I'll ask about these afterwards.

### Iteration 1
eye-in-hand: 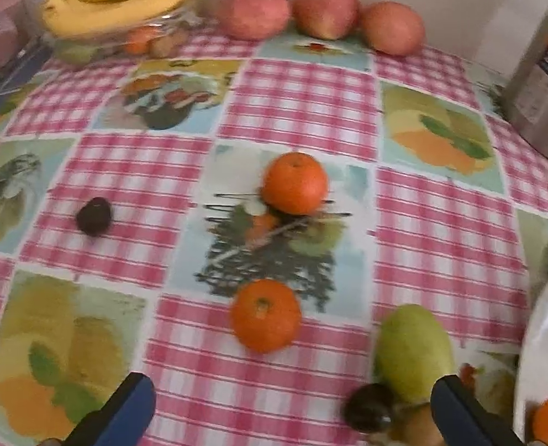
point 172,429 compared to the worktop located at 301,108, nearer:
point 172,429
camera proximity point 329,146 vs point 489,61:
point 329,146

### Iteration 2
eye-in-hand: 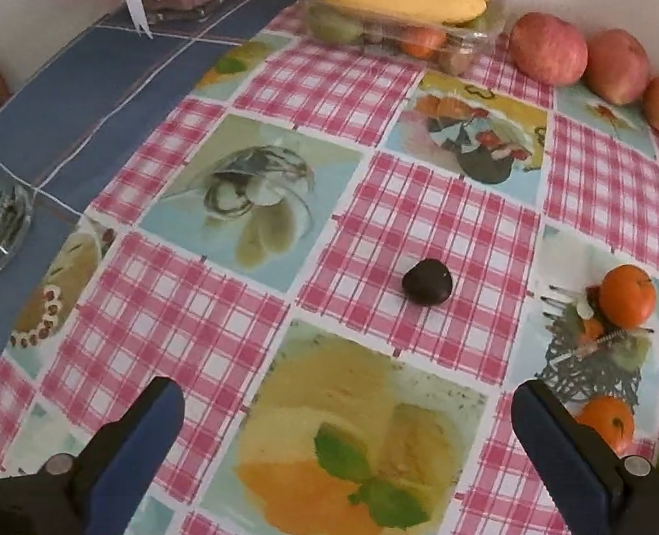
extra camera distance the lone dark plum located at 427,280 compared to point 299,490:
3.2 centimeters

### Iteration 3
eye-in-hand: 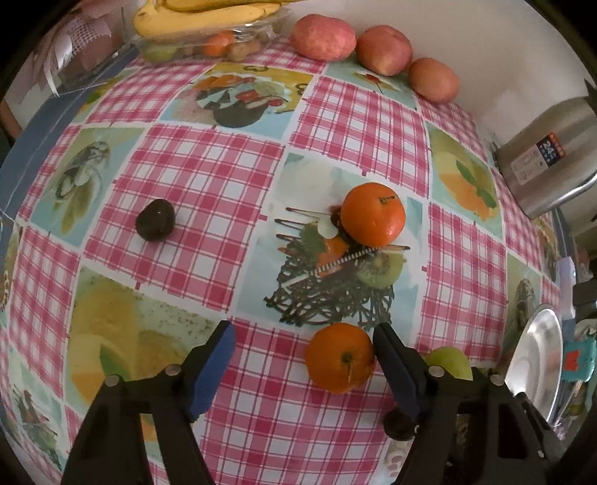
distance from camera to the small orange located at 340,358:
10.1 centimeters
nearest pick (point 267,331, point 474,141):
point 267,331
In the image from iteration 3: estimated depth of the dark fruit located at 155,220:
11.0 centimeters
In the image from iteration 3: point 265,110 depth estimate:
16.0 centimeters
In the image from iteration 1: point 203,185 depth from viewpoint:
23.2 centimeters
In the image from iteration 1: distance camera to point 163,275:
19.6 centimeters
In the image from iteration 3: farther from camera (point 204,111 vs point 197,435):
point 204,111
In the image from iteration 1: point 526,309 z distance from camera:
18.8 centimeters
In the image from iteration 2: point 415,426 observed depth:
18.7 centimeters
